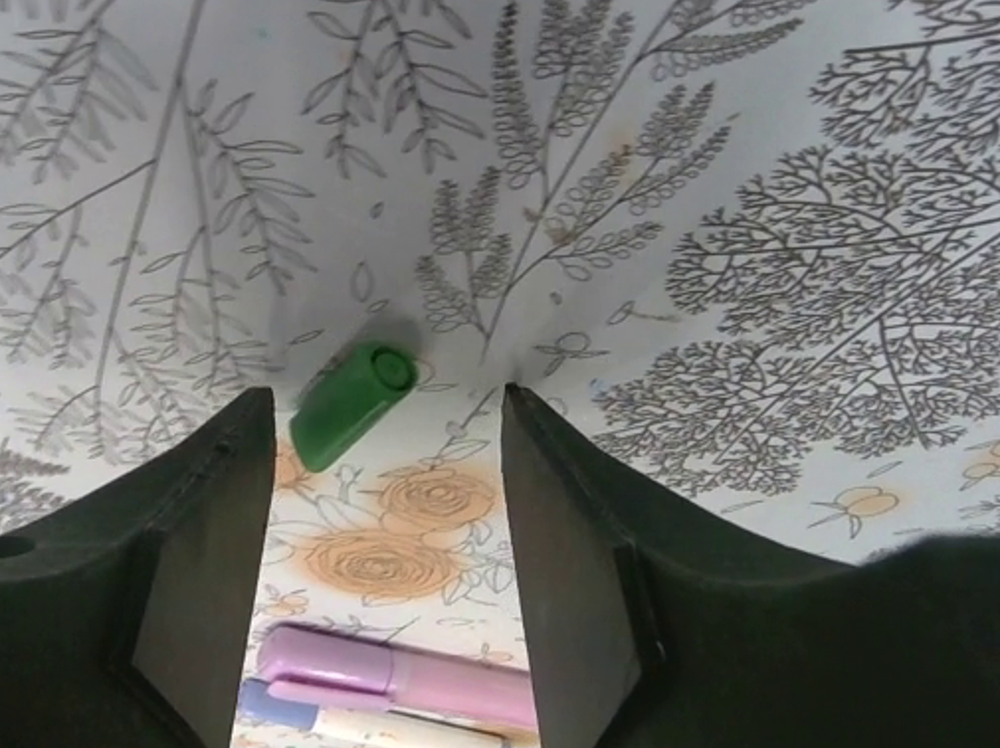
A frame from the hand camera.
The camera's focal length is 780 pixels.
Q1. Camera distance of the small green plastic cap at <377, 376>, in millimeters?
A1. around 139 mm

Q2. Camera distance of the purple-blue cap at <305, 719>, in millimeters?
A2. around 295 mm

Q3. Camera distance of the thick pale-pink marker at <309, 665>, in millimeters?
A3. around 240 mm

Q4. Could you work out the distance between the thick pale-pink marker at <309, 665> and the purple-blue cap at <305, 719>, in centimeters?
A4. around 7.3 cm

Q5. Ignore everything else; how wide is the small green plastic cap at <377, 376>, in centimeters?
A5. around 1.3 cm

